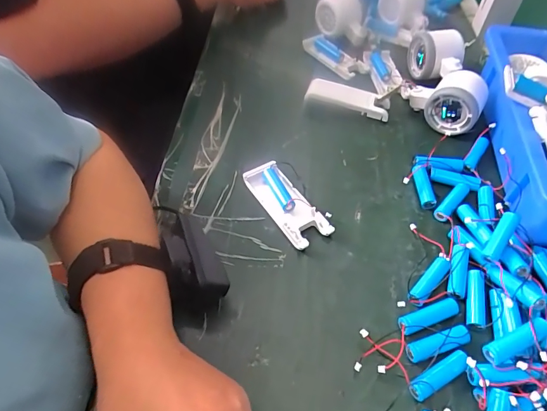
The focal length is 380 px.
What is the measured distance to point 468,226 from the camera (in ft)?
1.16

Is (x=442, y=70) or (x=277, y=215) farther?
(x=442, y=70)

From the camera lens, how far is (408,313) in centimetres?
30.7

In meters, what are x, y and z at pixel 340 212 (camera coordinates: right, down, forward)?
(0.067, 0.007, 0.376)

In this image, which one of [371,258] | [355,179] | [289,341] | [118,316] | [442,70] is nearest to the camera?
[118,316]

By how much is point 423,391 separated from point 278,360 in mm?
108

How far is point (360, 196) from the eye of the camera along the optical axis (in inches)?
15.39

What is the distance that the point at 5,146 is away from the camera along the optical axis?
0.24 meters

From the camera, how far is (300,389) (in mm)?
284

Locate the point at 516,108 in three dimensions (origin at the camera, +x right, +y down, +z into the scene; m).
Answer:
(0.234, -0.094, 0.360)

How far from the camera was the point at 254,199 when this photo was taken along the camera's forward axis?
391 mm

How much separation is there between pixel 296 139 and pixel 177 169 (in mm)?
139

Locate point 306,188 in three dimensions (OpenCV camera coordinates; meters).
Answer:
(0.035, -0.017, 0.399)

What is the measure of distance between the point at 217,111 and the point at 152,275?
0.26 meters

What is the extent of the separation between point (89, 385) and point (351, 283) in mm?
209

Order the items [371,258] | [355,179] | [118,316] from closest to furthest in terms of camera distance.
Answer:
[118,316] → [371,258] → [355,179]

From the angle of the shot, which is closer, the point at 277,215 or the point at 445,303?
the point at 445,303

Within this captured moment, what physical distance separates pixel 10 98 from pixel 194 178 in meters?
0.18

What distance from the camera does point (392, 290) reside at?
0.33 meters

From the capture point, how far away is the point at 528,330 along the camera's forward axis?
0.880 feet

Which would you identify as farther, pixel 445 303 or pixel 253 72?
pixel 253 72

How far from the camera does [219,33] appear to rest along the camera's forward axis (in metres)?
0.60

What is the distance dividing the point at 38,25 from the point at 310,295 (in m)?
0.47
